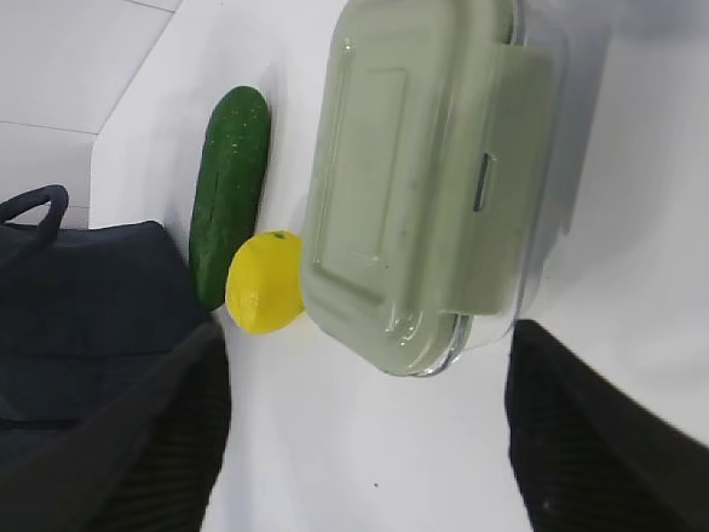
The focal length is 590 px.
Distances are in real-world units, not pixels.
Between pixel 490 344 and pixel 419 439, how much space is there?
69 mm

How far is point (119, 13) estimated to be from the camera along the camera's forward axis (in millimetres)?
674

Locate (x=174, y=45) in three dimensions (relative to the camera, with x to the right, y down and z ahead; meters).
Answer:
(-0.200, -0.245, 0.659)

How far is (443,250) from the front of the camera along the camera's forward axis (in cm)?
18.9

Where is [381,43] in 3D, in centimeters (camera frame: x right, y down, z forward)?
(1.0, -8.3, 21.7)

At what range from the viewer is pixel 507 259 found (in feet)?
0.64

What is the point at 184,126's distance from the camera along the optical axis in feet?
2.00

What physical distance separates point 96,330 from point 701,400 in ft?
1.33

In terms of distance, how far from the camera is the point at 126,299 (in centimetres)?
48.1

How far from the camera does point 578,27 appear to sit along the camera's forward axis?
0.703 ft

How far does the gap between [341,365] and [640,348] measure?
181 millimetres

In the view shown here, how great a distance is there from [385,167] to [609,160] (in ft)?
0.25

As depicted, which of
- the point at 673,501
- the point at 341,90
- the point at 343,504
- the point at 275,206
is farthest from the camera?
the point at 275,206

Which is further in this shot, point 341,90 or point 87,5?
point 87,5

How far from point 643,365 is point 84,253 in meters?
0.44

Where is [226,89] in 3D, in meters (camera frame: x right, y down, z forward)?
(-0.111, -0.154, 0.515)

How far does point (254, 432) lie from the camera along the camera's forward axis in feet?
1.42

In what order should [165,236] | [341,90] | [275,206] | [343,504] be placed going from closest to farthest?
[341,90] < [343,504] < [275,206] < [165,236]

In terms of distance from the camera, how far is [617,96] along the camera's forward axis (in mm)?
200

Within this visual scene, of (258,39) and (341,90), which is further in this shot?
(258,39)

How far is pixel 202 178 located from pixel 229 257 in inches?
2.36

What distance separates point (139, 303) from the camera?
1.588ft
